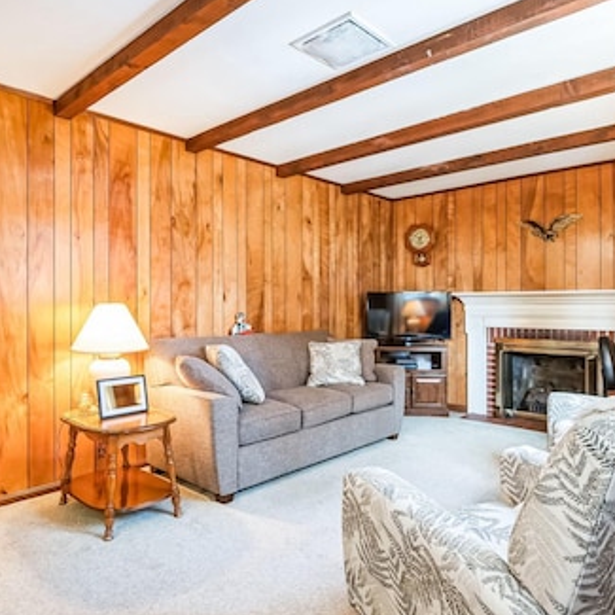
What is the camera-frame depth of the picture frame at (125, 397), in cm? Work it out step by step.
Opposite edges: (97, 400), (147, 393)
Real size parallel to the image plane ≈ 29.5 cm
Apparent size = √((147 - 97)² + (400 - 393)²) = 50 px
Focal length ≈ 490 px
Depth = focal length · real size / apparent size = 490 · 29.5 / 50 = 289.1 cm
